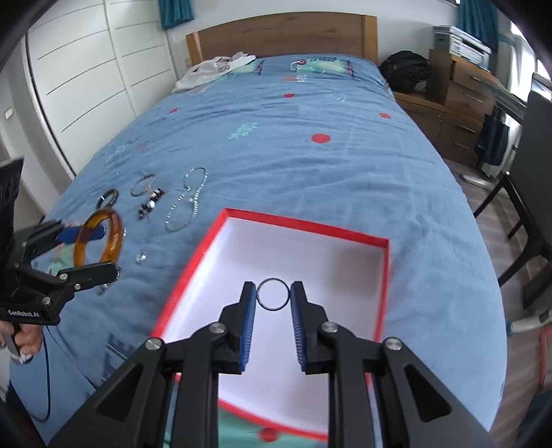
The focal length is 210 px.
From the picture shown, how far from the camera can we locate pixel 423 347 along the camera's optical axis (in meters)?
0.155

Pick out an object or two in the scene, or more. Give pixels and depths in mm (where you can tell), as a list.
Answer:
- dark bangle (109, 197)
- silver chain necklace (188, 200)
- thin bracelet (141, 184)
- thin dark ring (260, 303)
- wooden headboard (283, 34)
- blue bedspread (293, 165): 372 mm

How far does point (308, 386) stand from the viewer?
0.162 metres

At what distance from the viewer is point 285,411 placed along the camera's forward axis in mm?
148

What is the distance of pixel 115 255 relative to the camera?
13.7 cm

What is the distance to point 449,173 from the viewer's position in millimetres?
348

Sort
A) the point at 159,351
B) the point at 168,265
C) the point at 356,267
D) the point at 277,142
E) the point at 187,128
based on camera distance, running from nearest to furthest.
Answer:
the point at 159,351, the point at 356,267, the point at 168,265, the point at 277,142, the point at 187,128

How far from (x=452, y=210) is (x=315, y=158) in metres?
0.276

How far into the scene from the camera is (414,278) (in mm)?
205

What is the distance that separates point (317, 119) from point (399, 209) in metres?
0.369

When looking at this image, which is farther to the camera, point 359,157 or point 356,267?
point 359,157

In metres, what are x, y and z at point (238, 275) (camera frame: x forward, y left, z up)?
(0.251, 0.042, -0.052)

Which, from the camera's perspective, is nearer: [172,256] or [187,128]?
[172,256]

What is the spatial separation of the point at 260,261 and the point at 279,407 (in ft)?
0.565

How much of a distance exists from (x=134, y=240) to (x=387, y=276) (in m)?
0.373

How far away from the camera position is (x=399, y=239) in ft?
0.794

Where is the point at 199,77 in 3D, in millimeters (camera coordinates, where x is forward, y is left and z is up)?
(1119, 514, 1084)

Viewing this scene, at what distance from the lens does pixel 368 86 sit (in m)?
0.794
